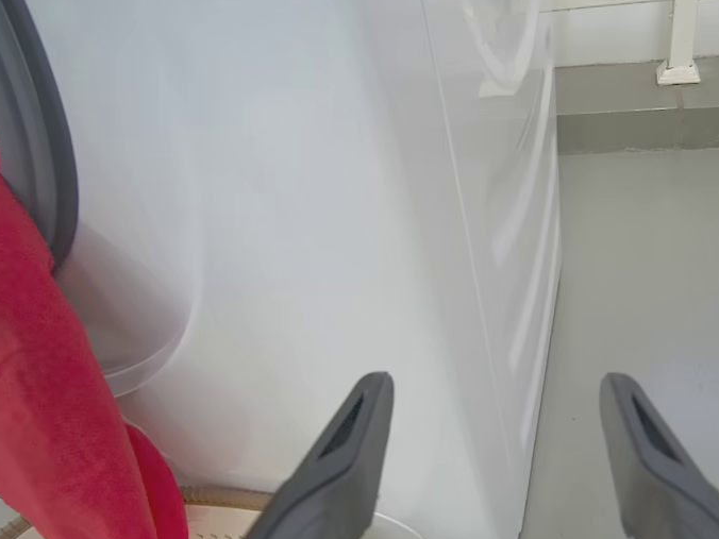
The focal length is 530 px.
the spot at (x=502, y=503) distance to camera: 317 millimetres.
the spot at (x=324, y=35) / the spot at (x=502, y=503) distance: 291 millimetres.
the spot at (x=353, y=17) depth value: 140 millimetres.
the spot at (x=133, y=172) camera depth: 228 millimetres.
how much farther the spot at (x=137, y=54) is than the spot at (x=324, y=35): 45 millimetres.
proximity winner the spot at (x=200, y=264) vs the spot at (x=419, y=265): The spot at (x=419, y=265).
line length the spot at (x=353, y=17) to the spot at (x=137, y=54): 83 millimetres.
